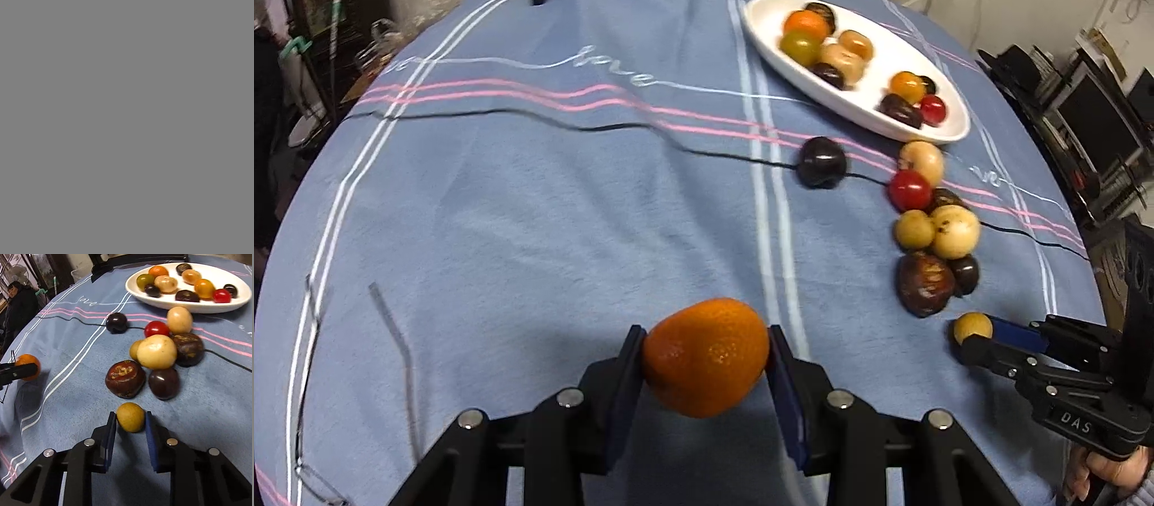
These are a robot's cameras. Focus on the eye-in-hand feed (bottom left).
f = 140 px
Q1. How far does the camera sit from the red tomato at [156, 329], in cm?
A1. Approximately 15.5 centimeters.

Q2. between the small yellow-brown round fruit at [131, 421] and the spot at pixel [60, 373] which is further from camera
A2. The spot at pixel [60, 373].

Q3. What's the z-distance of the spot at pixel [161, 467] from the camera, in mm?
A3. Approximately 61 millimeters.

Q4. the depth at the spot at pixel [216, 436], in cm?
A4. Approximately 9.7 centimeters.

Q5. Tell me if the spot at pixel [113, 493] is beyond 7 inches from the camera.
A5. No.

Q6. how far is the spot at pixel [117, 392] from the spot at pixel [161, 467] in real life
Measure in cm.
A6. Approximately 9.1 centimeters.

